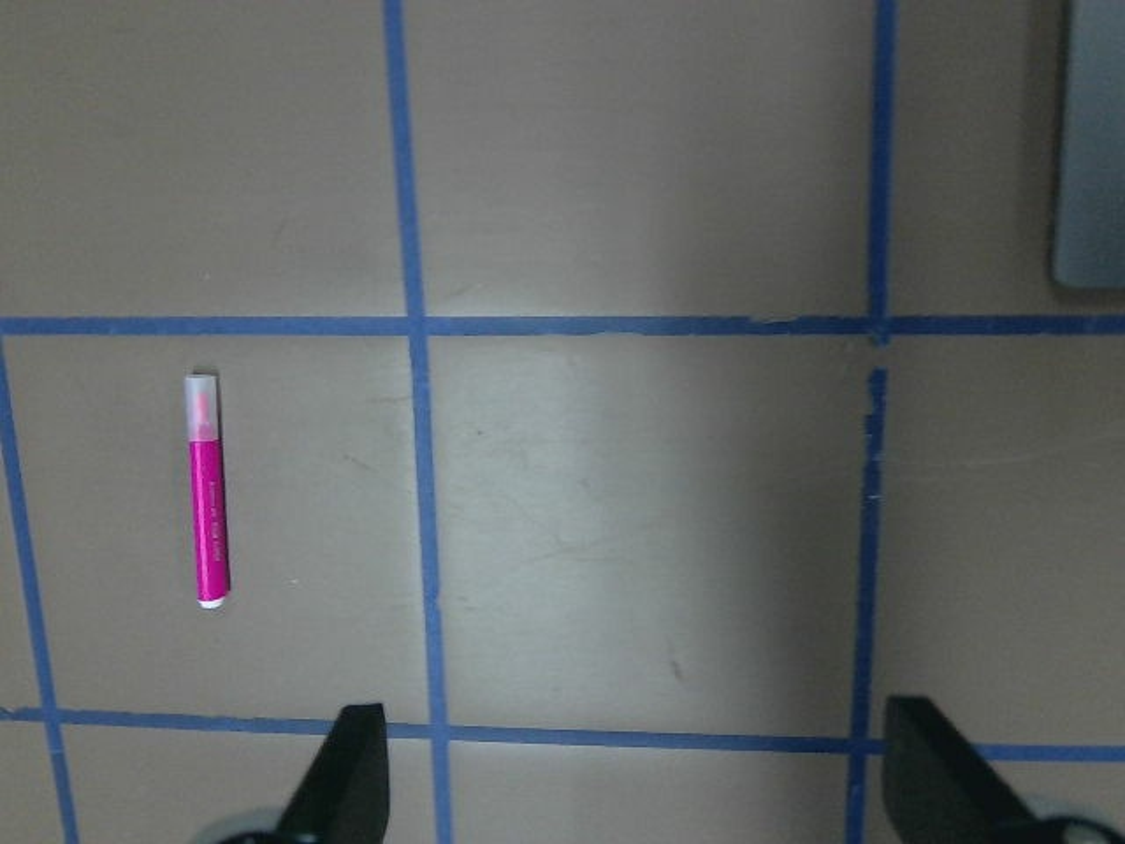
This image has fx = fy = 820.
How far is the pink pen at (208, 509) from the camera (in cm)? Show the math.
Actual span ~ 13.4 cm
Opposite edges: (200, 374), (214, 608)
Span in pixels = sqrt((214 - 200)**2 + (608 - 374)**2) = 234 px
Distance from the camera = focal length * actual span / span in pixels = 820 * 13.4 / 234 = 47.0 cm
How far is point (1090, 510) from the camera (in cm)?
43.0
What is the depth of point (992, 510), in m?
0.43
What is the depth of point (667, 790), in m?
0.48
